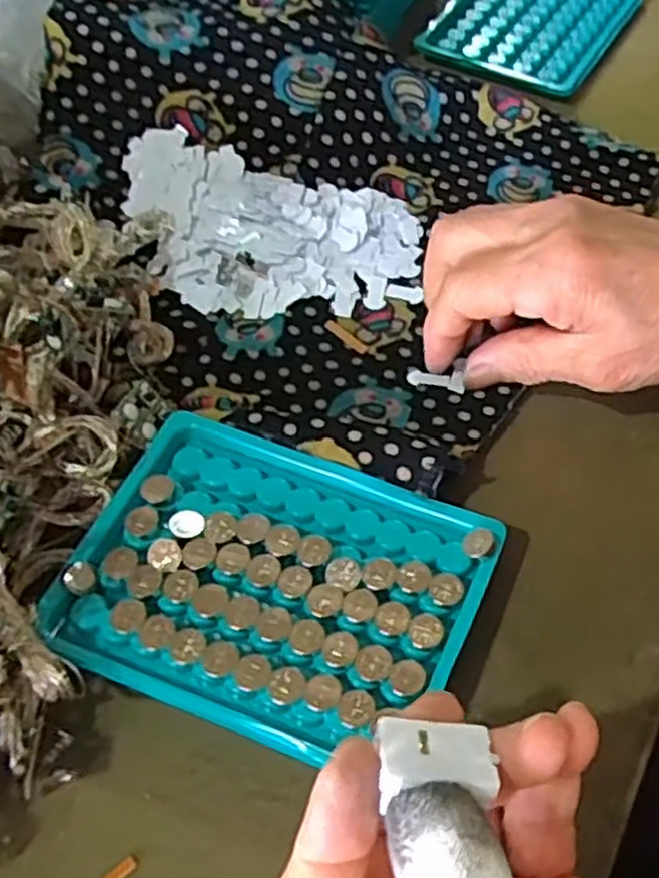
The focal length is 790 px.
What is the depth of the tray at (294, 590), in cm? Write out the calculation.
Edge pixels: (89, 527), (450, 677)
Real size ≈ 13.1 cm
Size in pixels = sqrt((450 - 89)^2 + (677 - 527)^2) = 391 px
Distance from the camera = focal length * real size / size in pixels = 790 * 13.1 / 391 = 26.5 cm
